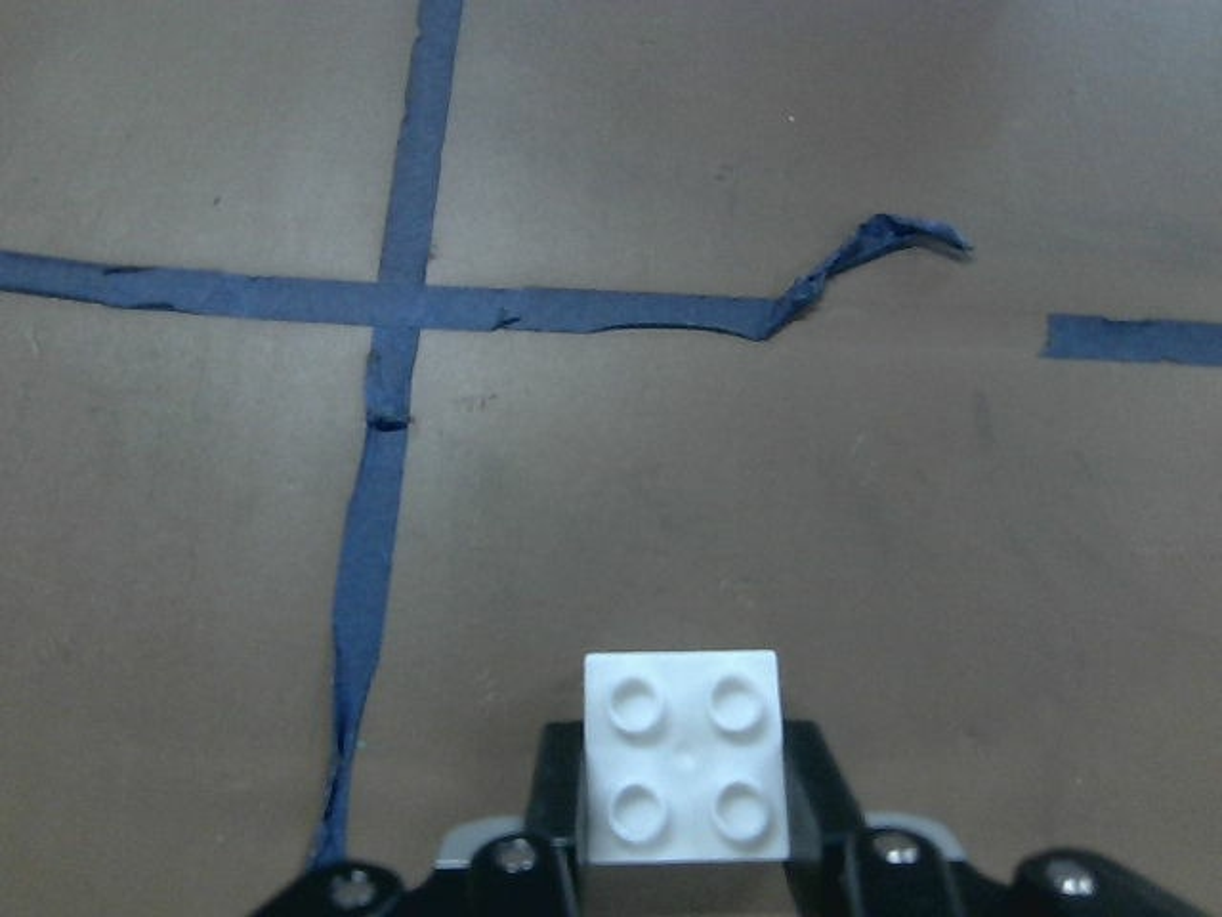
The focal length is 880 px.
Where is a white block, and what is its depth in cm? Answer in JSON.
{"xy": [684, 768], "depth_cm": 13.9}
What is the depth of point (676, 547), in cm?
17.3
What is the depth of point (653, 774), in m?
0.14
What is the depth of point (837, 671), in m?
0.17
